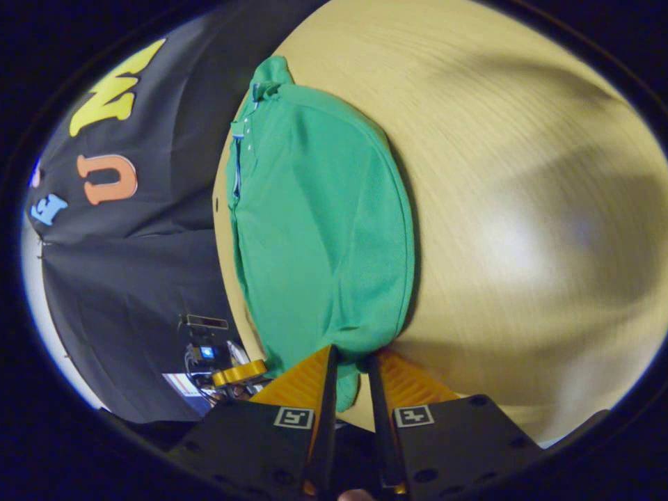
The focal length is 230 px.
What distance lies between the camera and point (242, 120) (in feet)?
1.15

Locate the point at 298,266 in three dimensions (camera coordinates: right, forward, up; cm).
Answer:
(-3.2, 20.0, -1.7)

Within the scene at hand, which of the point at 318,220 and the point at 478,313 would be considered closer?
the point at 478,313

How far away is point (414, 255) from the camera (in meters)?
0.10

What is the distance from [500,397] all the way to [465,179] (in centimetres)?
12.4

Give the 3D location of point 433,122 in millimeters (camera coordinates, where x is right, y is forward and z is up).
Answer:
(46, 82, 70)

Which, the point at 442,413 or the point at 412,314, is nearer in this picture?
the point at 442,413

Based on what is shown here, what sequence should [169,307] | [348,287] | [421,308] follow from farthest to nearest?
[169,307], [348,287], [421,308]

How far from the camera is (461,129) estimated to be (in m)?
0.07

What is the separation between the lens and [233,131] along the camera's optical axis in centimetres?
39.8

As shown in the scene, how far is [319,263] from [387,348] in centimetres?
8.4

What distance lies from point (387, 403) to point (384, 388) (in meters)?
0.01

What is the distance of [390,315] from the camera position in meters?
0.11

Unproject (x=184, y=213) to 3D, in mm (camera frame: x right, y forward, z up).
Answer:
(-687, 846, 195)

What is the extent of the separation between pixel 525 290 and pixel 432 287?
0.150 ft

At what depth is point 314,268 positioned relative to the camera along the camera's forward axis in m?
0.18

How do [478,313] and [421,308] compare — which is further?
[421,308]

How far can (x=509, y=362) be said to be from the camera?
0.217 feet

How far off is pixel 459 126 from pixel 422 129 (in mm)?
20

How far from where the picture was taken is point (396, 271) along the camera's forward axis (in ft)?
0.35

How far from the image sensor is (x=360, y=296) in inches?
4.95

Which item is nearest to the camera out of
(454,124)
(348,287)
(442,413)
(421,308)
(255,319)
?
(442,413)

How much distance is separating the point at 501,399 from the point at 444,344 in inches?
2.06
